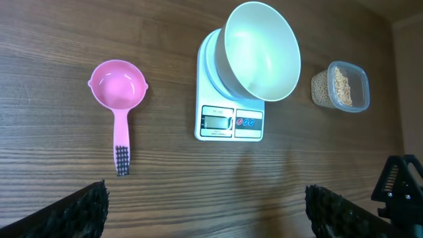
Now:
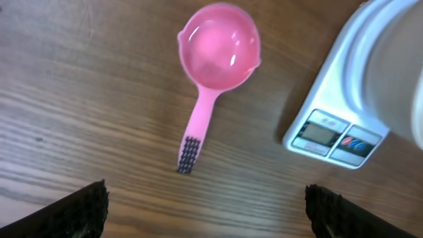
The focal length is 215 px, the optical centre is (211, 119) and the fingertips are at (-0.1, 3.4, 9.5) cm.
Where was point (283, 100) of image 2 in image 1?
[182, 109]
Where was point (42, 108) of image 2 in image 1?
out of view
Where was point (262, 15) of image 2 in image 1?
[144, 62]
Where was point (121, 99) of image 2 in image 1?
[61, 139]
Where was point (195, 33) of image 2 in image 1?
[102, 83]
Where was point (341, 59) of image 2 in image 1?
[204, 71]
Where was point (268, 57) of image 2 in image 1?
[158, 85]
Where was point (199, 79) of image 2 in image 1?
[113, 106]
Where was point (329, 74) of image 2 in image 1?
[201, 82]
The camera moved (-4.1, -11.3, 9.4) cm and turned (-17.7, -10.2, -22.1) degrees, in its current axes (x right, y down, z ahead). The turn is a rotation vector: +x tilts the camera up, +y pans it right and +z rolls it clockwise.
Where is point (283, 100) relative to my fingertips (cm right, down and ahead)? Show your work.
In image 1: (182, 109)
Lens distortion: small
Corrected for the turn = (182, 109) rotated by (17.7, 10.2, 22.1) degrees = (239, 37)
Disparity in y = 37 - 100 = -63 px
Pixels from centre = 37 - 119 = -82 px
Depth = (focal length * move down - pixels from centre * move ahead) / disparity = (215 * (-11.3) - (-82) * 9.4) / (-63) = (-2429.5 - (-770.8)) / (-63) = -1658.7 / (-63) = 26.3 cm
Right of the camera = (x - centre x) * depth / focal length = (283 - 211) * 26.3 / 215 = 8.8 cm
Down from the camera = (y - centre y) * depth / focal length = (100 - 119) * 26.3 / 215 = -2.3 cm
Offset = (right, down, depth) - fingertips = (8.8, -2.3, 26.3) - (-0.1, 3.4, 9.5) = (8.9, -5.7, 16.8) cm
Would the fingertips close on that exact spot? no
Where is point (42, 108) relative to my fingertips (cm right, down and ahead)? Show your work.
In image 1: out of view, so can't triangulate
Depth by eye: about 19.3 cm
Right of the camera: about -15.4 cm
Down from the camera: about -1.0 cm
Offset = (right, down, depth) - fingertips = (-15.4, -1.0, 19.3) - (-0.1, 3.4, 9.5) = (-15.3, -4.4, 9.8) cm
Would the fingertips close on that exact spot? no
